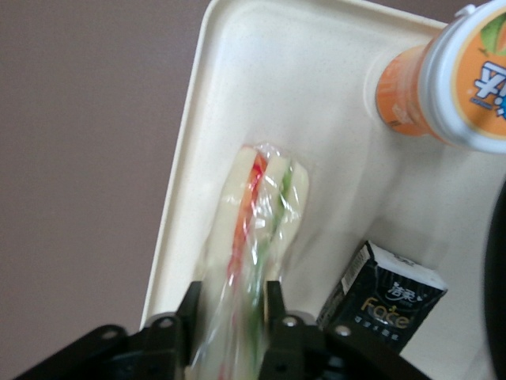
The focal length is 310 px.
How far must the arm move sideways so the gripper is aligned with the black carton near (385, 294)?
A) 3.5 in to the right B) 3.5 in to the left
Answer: A
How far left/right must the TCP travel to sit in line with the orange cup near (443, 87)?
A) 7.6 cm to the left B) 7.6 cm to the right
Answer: B
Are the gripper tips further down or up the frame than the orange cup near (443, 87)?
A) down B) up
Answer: A
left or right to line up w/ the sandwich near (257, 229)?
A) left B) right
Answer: B
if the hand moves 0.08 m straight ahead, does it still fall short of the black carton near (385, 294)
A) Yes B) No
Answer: B
